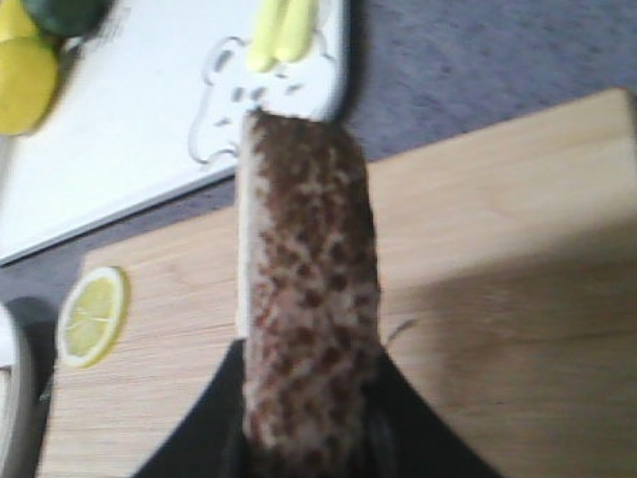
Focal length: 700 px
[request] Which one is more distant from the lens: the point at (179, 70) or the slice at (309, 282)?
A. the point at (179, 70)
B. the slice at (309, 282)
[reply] A
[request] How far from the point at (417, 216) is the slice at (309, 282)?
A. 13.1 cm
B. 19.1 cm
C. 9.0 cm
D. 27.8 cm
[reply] B
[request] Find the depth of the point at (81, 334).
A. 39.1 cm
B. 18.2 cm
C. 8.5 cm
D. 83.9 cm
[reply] A
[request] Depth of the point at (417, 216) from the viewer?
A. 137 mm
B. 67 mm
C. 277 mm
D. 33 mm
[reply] C
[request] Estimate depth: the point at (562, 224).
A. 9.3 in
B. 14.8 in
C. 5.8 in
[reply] A
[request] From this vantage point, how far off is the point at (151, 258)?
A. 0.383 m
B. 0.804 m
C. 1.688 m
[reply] A
